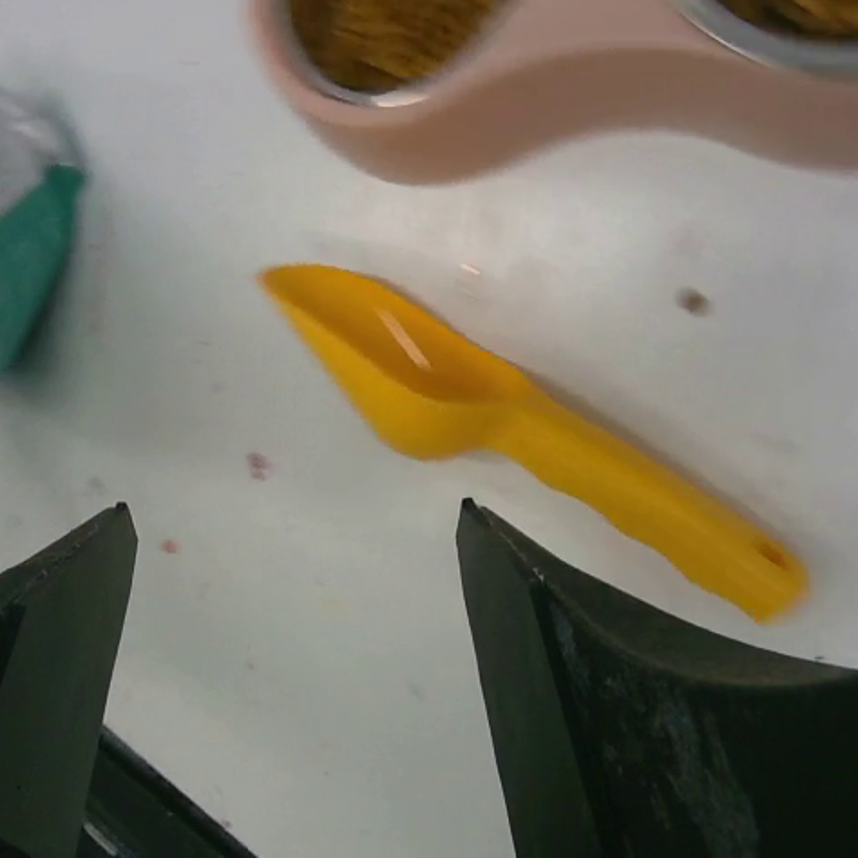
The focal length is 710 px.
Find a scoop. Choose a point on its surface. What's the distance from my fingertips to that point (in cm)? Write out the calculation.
Where the fingertips would meet: at (296, 521), depth ≈ 14.9 cm
Scoop: at (435, 395), depth ≈ 26.1 cm
Forward = object depth - fingertip depth = 26.1 - 14.9 = 11.2 cm
Right of the fingertips ≈ 4.6 cm
Down from the fingertips ≈ -3.1 cm
Distance = √(forward² + right² + down²) = √(11.2² + 4.6² + (-3.1)²) = 12.5 cm
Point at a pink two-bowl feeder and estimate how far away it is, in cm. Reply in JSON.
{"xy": [567, 62], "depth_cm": 22.5}
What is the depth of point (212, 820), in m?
0.447
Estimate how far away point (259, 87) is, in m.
0.348
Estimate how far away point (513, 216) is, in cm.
28.4
